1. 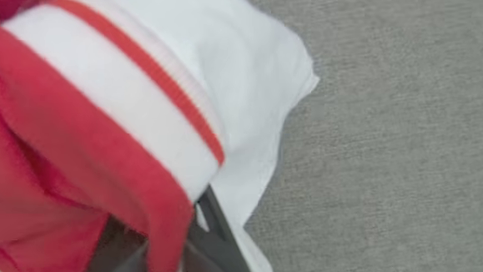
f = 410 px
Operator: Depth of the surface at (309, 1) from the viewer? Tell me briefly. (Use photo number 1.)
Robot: The surface at (309, 1) sits 23 cm from the camera.
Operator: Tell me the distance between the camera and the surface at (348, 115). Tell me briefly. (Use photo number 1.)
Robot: The depth of the surface at (348, 115) is 22 cm.
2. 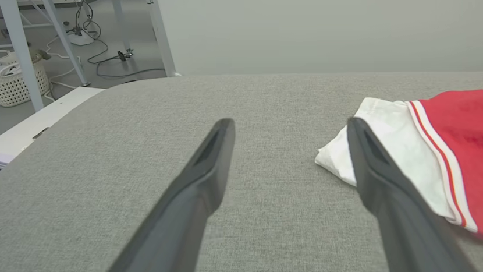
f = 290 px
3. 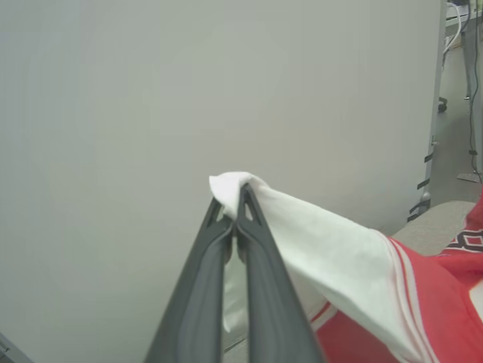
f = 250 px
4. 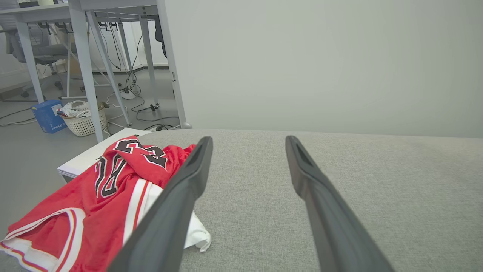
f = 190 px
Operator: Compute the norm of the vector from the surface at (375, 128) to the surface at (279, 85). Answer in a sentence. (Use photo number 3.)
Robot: A straight line from the surface at (375, 128) to the surface at (279, 85) would be 30 cm long.
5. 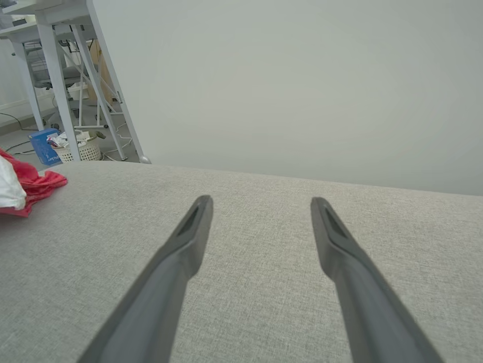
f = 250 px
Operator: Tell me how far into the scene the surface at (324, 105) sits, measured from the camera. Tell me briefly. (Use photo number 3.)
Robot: The depth of the surface at (324, 105) is 53 cm.
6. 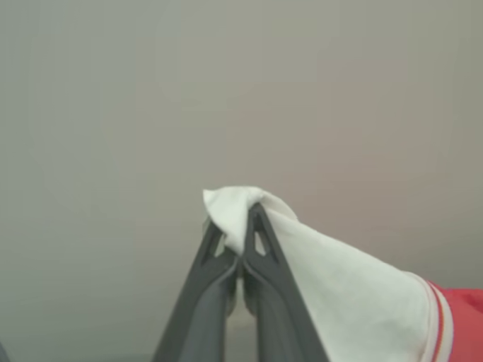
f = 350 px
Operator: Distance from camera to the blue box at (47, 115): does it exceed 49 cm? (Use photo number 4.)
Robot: yes
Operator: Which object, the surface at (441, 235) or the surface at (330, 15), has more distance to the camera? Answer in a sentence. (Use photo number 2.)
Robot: Measured from the camera, the farther of the surface at (441, 235) and the surface at (330, 15) is the surface at (330, 15).
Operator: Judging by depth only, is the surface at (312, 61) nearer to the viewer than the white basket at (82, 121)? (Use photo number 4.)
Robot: yes
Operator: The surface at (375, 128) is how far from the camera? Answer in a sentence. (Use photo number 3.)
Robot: From the lens, the surface at (375, 128) is about 61 cm away.
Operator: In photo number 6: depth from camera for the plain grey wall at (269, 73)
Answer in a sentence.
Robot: The plain grey wall at (269, 73) appears at a camera distance of 36 cm.
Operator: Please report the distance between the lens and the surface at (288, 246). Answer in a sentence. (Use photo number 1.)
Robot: Relative to the camera, the surface at (288, 246) sits at a depth of 20 cm.
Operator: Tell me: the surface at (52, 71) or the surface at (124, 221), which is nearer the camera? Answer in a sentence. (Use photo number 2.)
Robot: Of the surface at (52, 71) and the surface at (124, 221), nearest the camera position is the surface at (124, 221).
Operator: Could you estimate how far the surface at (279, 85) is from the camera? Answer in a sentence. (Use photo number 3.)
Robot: The surface at (279, 85) appears at a camera distance of 46 cm.
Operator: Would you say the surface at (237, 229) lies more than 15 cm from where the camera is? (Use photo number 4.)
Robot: yes
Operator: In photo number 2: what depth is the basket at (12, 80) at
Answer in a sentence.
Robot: In camera coordinates, the basket at (12, 80) has a depth of 123 cm.
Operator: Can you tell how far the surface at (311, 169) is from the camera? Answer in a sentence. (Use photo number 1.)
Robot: The distance between the lens and the surface at (311, 169) is 21 cm.
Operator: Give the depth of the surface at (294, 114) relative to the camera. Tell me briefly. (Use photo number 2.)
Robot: The depth of the surface at (294, 114) is 34 cm.
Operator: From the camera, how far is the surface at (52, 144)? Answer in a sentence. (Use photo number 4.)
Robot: By my estimate, the surface at (52, 144) is 117 cm from the camera.
